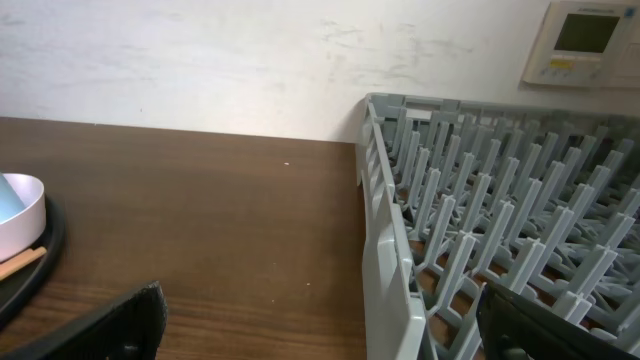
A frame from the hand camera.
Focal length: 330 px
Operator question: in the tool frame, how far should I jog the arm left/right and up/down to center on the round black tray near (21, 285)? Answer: Left: 10.5 in, then down: 5.4 in
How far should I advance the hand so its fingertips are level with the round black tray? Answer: 5.9 in
